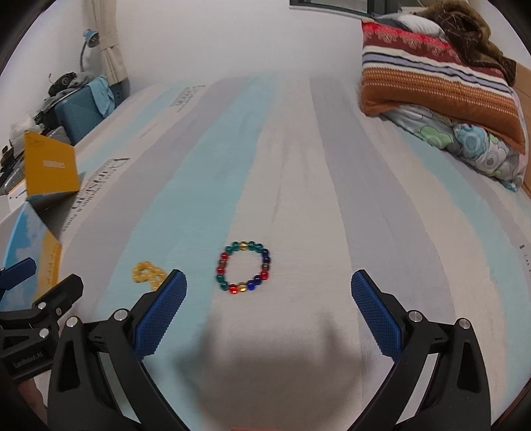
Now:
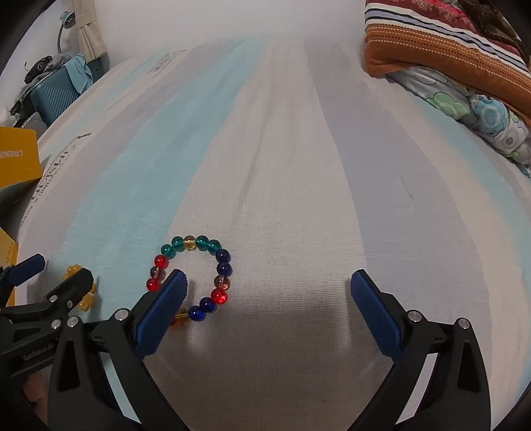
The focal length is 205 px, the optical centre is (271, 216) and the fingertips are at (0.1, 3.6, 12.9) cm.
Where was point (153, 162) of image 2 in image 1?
[202, 190]
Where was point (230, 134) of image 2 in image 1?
[259, 172]
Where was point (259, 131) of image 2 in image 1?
[280, 171]
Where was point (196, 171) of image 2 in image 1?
[239, 200]
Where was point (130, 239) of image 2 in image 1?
[194, 243]
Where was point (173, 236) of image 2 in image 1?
[231, 241]
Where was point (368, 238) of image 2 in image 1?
[354, 251]
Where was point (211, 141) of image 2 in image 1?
[245, 178]
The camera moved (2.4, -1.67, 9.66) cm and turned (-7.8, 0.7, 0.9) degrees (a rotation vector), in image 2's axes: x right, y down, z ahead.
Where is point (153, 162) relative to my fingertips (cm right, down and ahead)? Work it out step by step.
Same point in image 1: (202, 190)
Lens distortion: too large to triangulate
Estimated depth ≈ 20.2 cm
Right of the camera ≈ -13.6 cm
Down from the camera ≈ -6.2 cm
From the fingertips = (right, down, depth) − fingertips = (-13.6, -6.2, 20.2) − (0.1, 3.6, 12.9) = (-13.7, -9.8, 7.3) cm
Would the fingertips close on that exact spot? no
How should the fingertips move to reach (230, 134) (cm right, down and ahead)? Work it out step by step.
Same point in image 1: (259, 172)
Lens distortion: too large to triangulate
Estimated depth ≈ 23.1 cm
Right of the camera ≈ -4.9 cm
Down from the camera ≈ -10.0 cm
From the fingertips = (right, down, depth) − fingertips = (-4.9, -10.0, 23.1) − (0.1, 3.6, 12.9) = (-5.0, -13.6, 10.2) cm
Would the fingertips close on that exact spot? no
